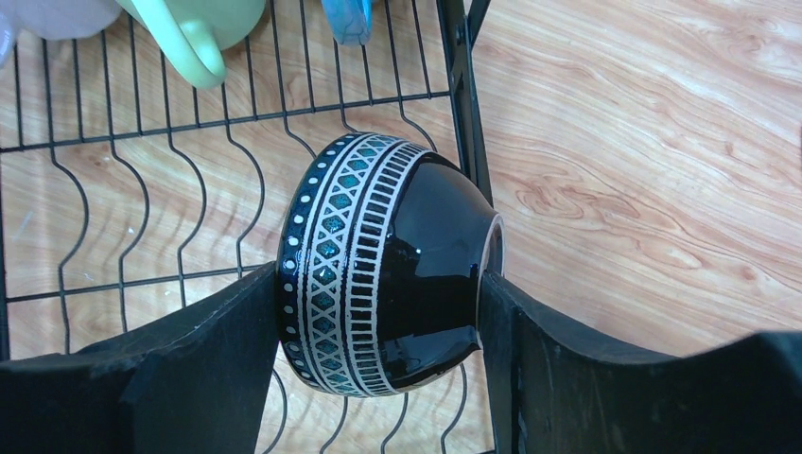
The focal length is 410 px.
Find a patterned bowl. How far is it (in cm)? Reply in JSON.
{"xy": [393, 232], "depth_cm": 12.5}
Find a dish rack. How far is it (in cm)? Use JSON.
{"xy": [104, 111], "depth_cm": 26.7}
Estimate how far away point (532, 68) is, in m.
0.273
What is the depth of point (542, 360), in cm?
8.0
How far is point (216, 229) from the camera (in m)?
0.263
